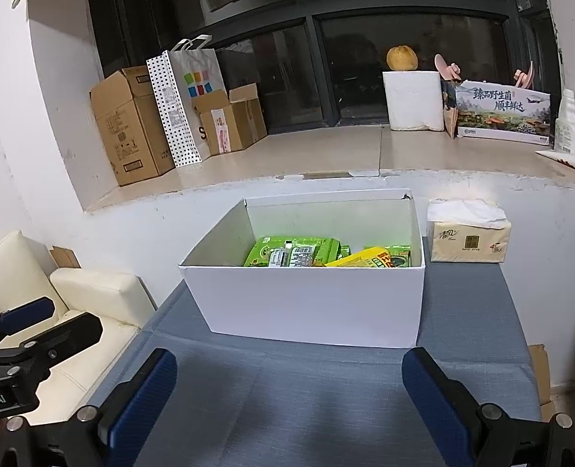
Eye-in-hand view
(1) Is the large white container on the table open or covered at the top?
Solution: Open at the top
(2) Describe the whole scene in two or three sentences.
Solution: A white bin holding green and yellow packages sits on a grey-blue table, with a pack of tissues to its right. Behind it, a ledge below dark windows holds cardboard boxes, a bag and other items. Black gripper parts show at the lower edges, and a cream padded seat is on the left.
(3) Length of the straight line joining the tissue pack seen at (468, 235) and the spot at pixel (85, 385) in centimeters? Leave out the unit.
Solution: 100.4
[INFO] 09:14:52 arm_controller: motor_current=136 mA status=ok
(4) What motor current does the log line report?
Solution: The log line reports a motor current of 136 mA.
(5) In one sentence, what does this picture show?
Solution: It shows a gripper's view of a table with a white bin of colourful packages, in front of a cluttered window ledge.
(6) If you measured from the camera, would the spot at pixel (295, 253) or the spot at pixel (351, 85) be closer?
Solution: spot at pixel (295, 253)
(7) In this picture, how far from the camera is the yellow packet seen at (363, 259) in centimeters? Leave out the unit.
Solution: 42.1
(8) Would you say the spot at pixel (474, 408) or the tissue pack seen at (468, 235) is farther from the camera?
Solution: tissue pack seen at (468, 235)
